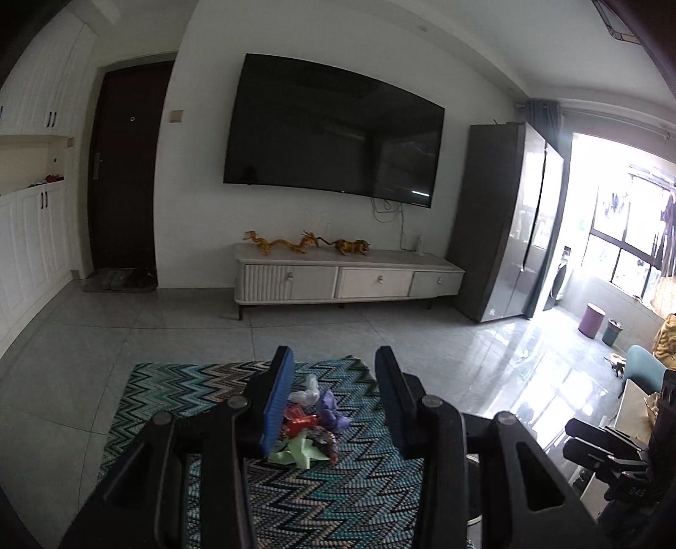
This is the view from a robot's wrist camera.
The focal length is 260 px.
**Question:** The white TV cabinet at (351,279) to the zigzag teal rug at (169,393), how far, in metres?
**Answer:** 1.38 meters

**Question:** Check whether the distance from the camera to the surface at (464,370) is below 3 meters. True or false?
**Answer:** true

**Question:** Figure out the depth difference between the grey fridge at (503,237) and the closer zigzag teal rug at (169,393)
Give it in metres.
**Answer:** 1.27 meters

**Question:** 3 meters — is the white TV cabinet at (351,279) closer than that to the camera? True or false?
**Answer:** true

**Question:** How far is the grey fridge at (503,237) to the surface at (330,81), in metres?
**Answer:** 1.69 meters

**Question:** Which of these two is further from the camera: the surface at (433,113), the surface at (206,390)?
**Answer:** the surface at (433,113)

